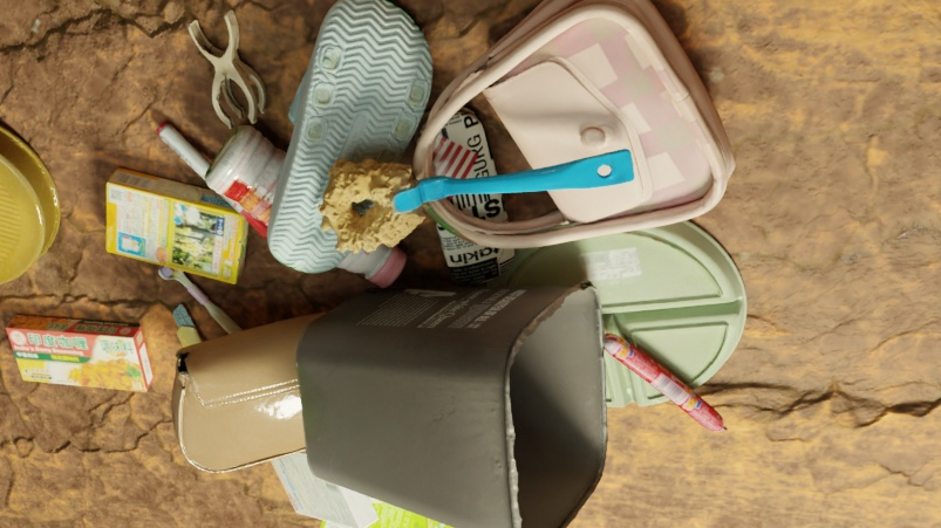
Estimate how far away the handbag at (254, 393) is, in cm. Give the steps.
Edges: (242, 330), (242, 468)
Actual span: about 13.8 cm
Apparent span = 468 - 330 = 138 px
Focal length: about 1080 px
Distance from the camera = focal length * actual span / apparent span = 1080 * 13.8 / 138 = 108.0 cm
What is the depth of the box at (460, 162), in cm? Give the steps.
Edges: (451, 118), (487, 280)
Actual span: about 14.6 cm
Apparent span = sqrt((487 - 451)^2 + (280 - 118)^2) = 166 px
Distance from the camera = focal length * actual span / apparent span = 1080 * 14.6 / 166 = 95.0 cm
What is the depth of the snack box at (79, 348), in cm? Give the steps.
Edges: (11, 346), (149, 358)
Actual span: about 15.4 cm
Apparent span = sqrt((149 - 11)^2 + (358 - 346)^2) = 139 px
Distance from the camera = focal length * actual span / apparent span = 1080 * 15.4 / 139 = 119.7 cm
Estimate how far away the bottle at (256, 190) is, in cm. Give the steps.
Edges: (224, 145), (389, 285)
Actual span: about 19.8 cm
Apparent span = sqrt((389 - 224)^2 + (285 - 145)^2) = 216 px
Distance from the camera = focal length * actual span / apparent span = 1080 * 19.8 / 216 = 99.0 cm
